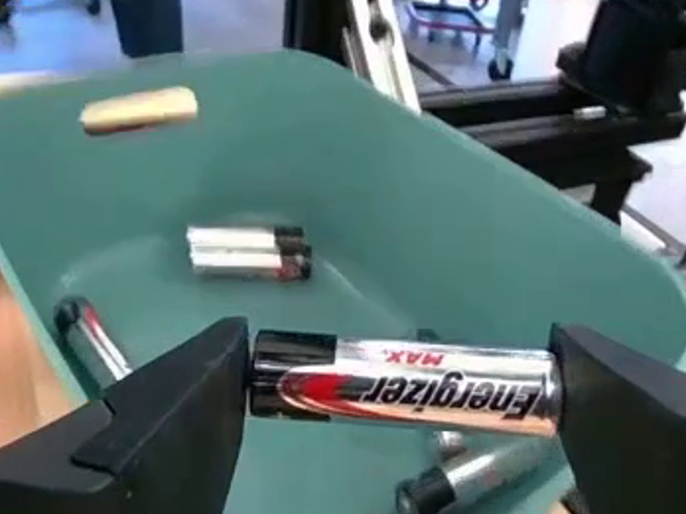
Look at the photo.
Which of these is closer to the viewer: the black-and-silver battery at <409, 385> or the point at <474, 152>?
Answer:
It looks like the black-and-silver battery at <409, 385> is nearer.
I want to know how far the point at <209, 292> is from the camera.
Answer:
I'd say 25.5 cm.
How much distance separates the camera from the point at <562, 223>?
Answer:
About 19.3 cm.
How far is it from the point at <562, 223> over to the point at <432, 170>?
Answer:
roughly 5.2 cm
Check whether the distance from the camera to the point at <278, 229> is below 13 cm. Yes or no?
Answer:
No
